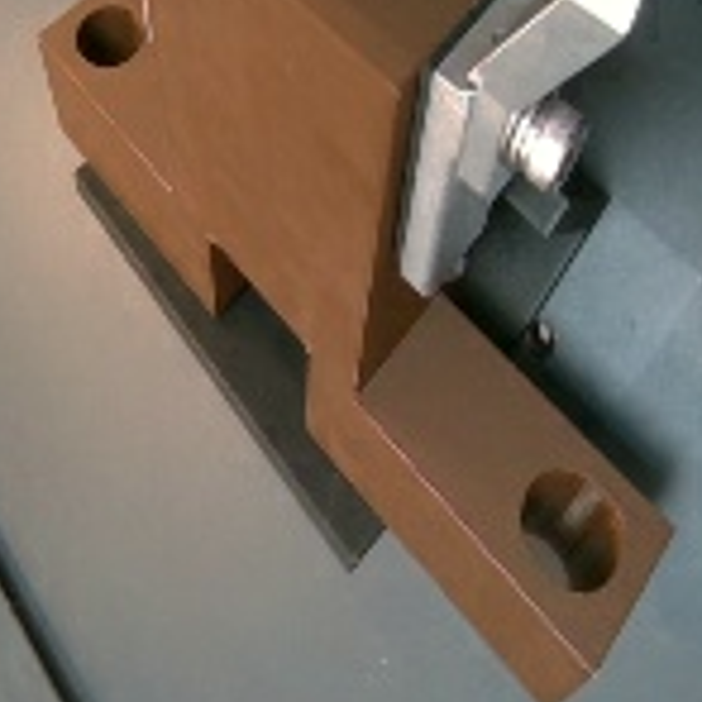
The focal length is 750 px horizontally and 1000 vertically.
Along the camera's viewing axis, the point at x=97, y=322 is 270 millimetres out.
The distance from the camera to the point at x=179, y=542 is 262 millimetres.
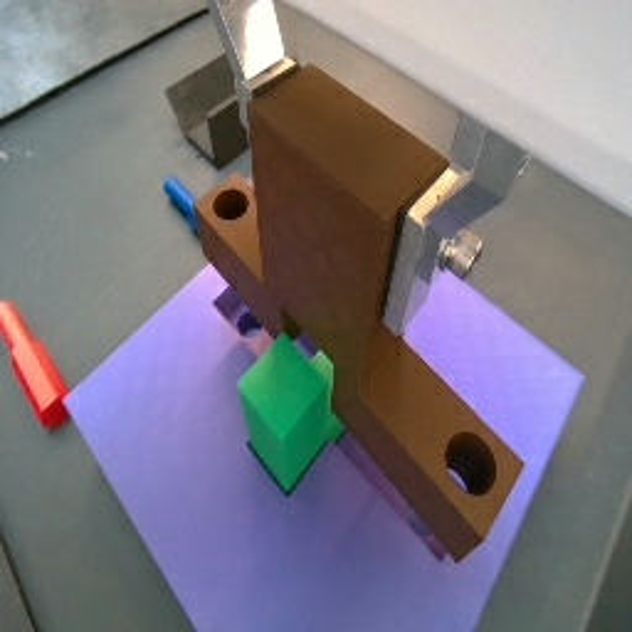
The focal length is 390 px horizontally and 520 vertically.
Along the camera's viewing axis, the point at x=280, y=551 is 196 millimetres out.
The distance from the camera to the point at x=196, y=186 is 402 millimetres.
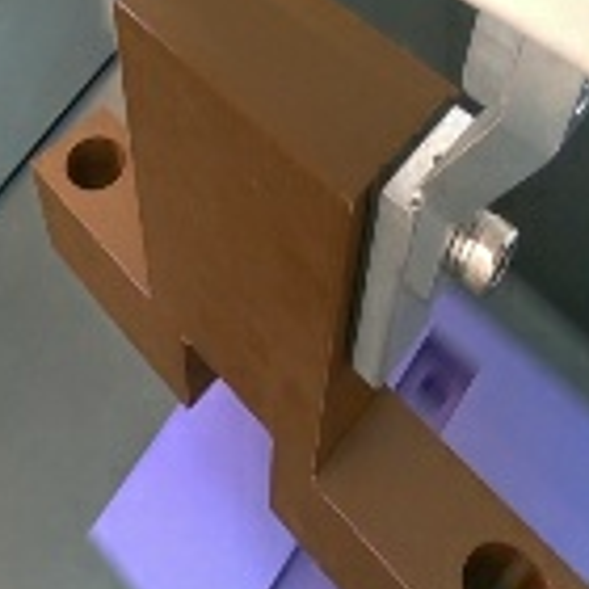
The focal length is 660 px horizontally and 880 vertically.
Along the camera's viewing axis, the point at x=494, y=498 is 162 millimetres out.
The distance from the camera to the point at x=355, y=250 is 114 millimetres.
